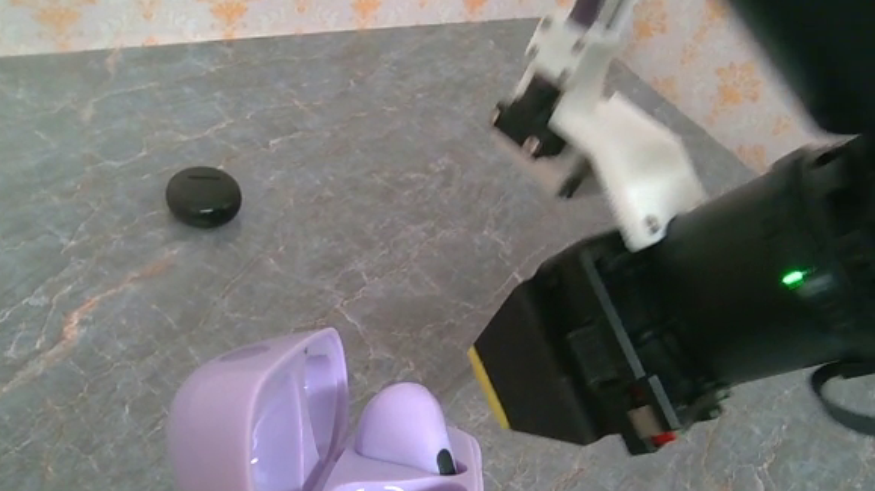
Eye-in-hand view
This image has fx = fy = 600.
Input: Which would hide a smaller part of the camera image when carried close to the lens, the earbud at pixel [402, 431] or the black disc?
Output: the earbud
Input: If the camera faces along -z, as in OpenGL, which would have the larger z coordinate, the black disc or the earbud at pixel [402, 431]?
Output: the earbud
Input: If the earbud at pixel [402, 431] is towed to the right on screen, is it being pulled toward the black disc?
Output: no
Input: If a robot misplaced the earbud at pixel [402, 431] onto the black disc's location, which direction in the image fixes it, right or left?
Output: right
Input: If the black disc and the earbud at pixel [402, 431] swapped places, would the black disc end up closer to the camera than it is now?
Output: yes
